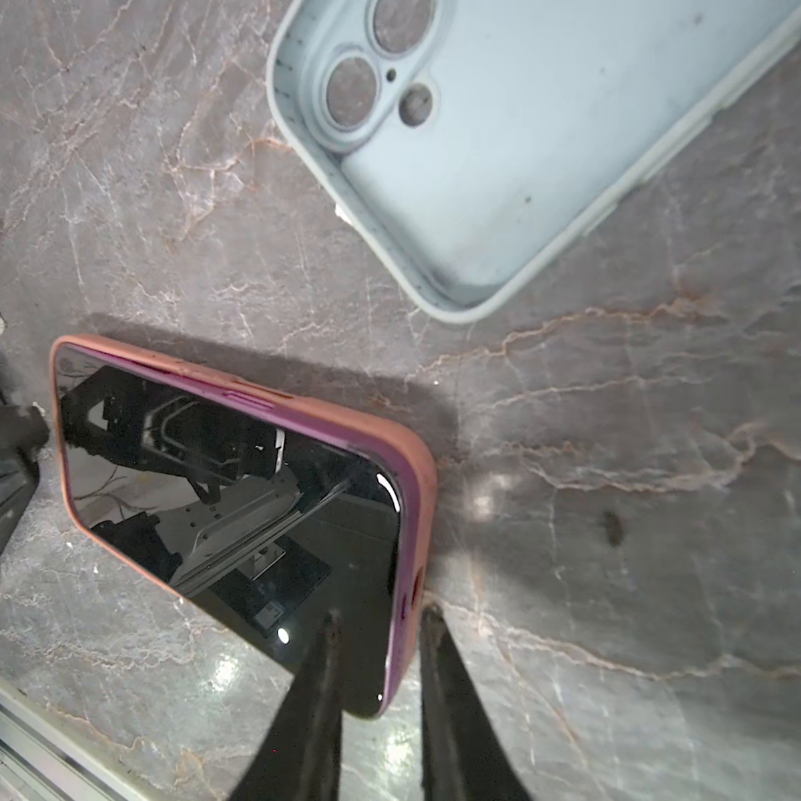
(1) How big is the sideways gap from the hand to the phone at x=262, y=496, and which way?
Solution: 2.9 centimetres to the left
(2) How far forward of the tool tip is the phone at x=262, y=496, along the tool axis?
Solution: about 3.2 centimetres
